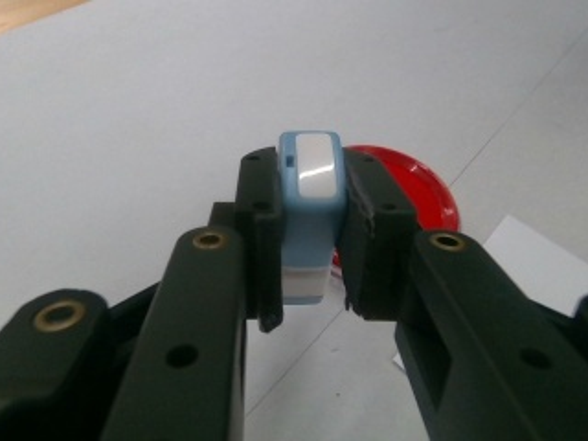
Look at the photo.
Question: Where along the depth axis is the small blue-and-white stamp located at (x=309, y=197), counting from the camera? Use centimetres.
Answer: 9.7 centimetres

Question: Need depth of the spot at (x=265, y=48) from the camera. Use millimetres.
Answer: 279 millimetres

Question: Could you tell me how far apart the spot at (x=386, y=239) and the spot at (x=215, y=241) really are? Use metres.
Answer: 0.035 metres

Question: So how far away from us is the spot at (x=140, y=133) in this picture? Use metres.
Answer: 0.220 metres

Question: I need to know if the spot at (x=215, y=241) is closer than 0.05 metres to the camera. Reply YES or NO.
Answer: NO

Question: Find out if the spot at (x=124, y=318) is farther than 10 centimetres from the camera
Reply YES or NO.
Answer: NO

